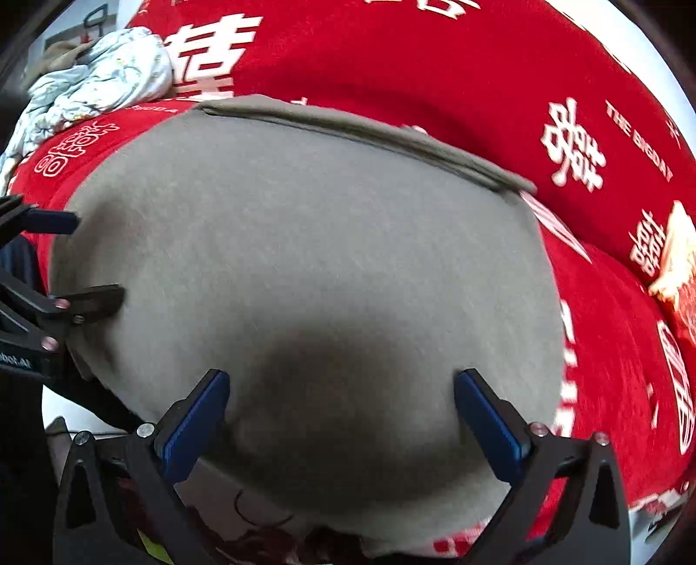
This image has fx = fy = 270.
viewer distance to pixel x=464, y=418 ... 0.094 m
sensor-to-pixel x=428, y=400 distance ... 0.102 m
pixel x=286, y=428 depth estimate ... 0.095 m
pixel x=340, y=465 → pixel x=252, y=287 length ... 0.086 m
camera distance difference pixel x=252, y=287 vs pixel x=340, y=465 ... 0.029 m
